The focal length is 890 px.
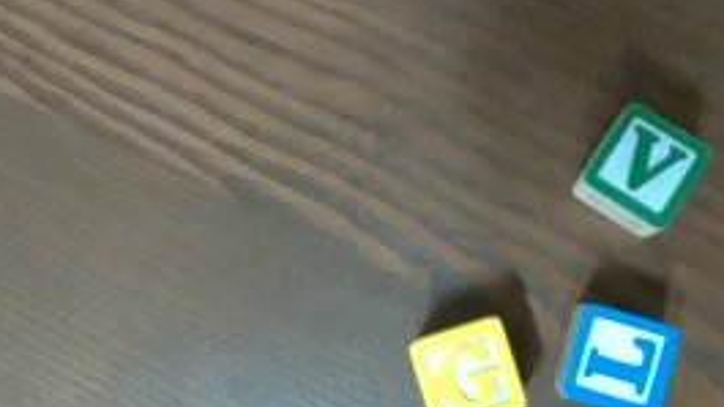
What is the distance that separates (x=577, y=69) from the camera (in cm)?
30.9

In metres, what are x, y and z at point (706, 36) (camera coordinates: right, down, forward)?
(0.118, -0.057, 0.305)

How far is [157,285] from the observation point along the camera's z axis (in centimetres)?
31.8

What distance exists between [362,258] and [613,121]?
3.88 inches

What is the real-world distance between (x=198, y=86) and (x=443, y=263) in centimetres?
10.9

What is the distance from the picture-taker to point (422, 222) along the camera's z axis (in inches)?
12.17

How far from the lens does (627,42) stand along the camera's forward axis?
308 mm

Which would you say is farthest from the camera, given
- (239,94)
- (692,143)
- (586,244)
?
(239,94)

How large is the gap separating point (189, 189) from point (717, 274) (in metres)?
0.185

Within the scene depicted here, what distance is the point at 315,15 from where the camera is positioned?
0.322 metres

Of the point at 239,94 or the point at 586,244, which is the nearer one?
the point at 586,244

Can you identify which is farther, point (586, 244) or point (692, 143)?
point (586, 244)

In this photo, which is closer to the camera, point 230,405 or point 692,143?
point 692,143

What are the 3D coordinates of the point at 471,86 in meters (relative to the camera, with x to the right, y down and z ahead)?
(0.038, -0.041, 0.312)

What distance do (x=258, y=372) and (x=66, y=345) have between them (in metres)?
0.071

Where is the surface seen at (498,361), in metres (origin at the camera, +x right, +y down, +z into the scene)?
(0.042, 0.049, 0.271)

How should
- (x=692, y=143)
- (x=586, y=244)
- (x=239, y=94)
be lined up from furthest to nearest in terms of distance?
(x=239, y=94)
(x=586, y=244)
(x=692, y=143)

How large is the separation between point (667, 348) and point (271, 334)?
133mm

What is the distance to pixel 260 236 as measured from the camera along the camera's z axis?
0.315 meters

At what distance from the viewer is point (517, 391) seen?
27.0cm

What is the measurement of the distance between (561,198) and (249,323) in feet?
0.383

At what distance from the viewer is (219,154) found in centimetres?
32.0

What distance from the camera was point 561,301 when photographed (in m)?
0.300
